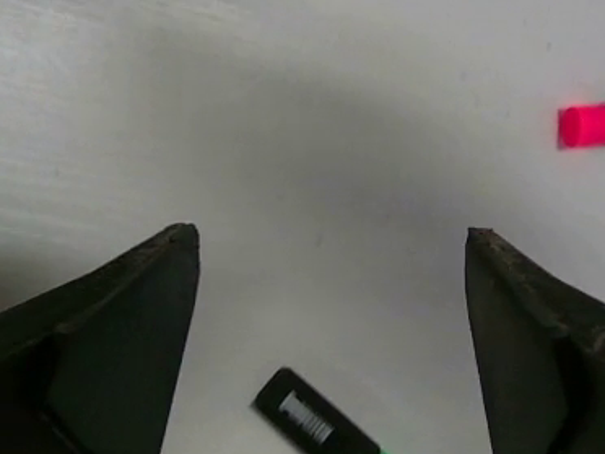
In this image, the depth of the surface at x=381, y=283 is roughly 34 cm.
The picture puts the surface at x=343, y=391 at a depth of 33 cm.
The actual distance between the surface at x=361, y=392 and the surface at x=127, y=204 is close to 16 cm.
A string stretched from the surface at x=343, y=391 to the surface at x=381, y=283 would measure 6 cm.
